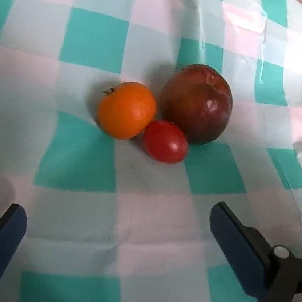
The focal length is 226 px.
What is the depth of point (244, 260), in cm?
7.0
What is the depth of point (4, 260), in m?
0.078
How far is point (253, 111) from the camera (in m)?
0.226
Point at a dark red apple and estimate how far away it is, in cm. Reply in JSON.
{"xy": [197, 103], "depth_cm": 16.1}
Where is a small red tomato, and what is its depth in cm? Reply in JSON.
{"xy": [165, 141], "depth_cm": 15.9}
